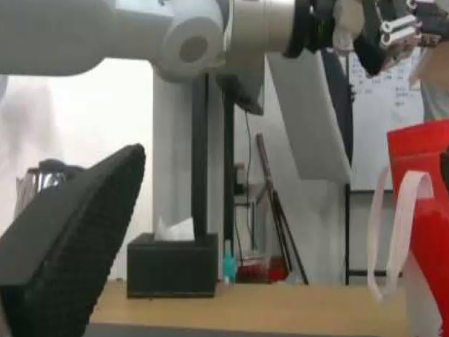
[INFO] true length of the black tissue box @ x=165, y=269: 206 mm
